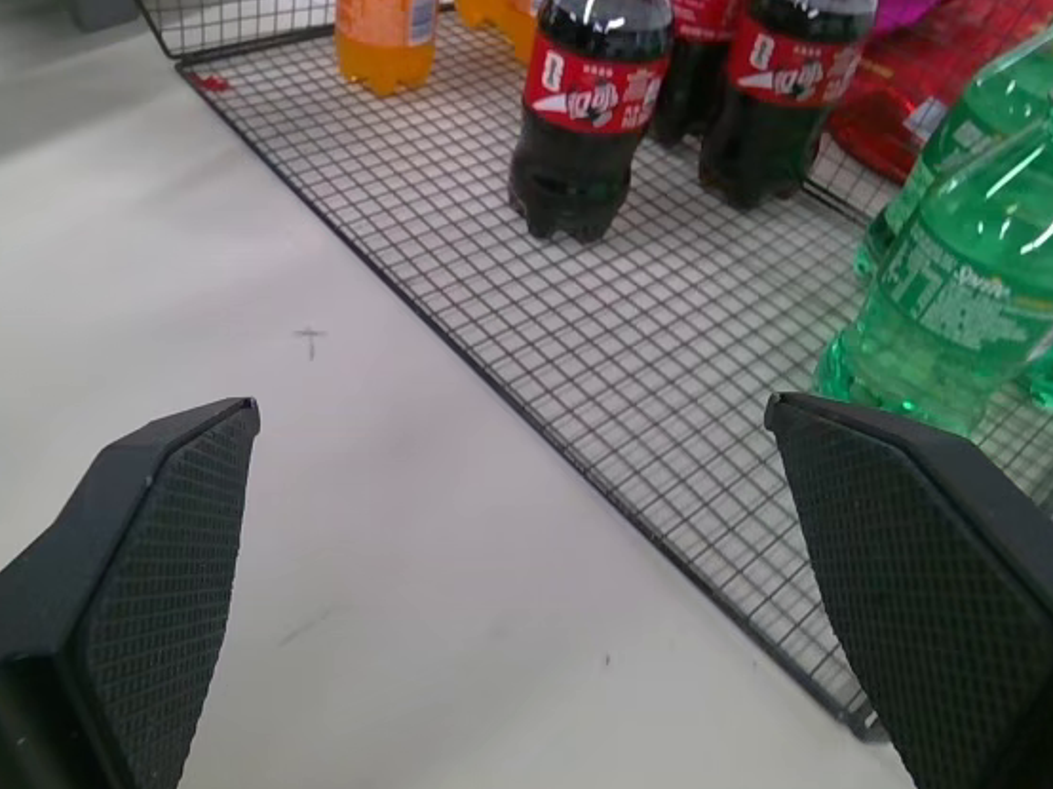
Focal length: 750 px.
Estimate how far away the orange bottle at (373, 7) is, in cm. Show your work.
Physical span ≈ 5.7 cm
Edges: (338, 7), (436, 9)
Span in pixels = sqrt((436 - 338)^2 + (9 - 7)^2) = 98 px
Depth = focal length * physical span / span in pixels = 750 * 5.7 / 98 = 43.6 cm
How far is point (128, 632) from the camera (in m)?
0.063
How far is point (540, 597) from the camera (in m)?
0.255
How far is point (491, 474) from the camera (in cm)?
28.6
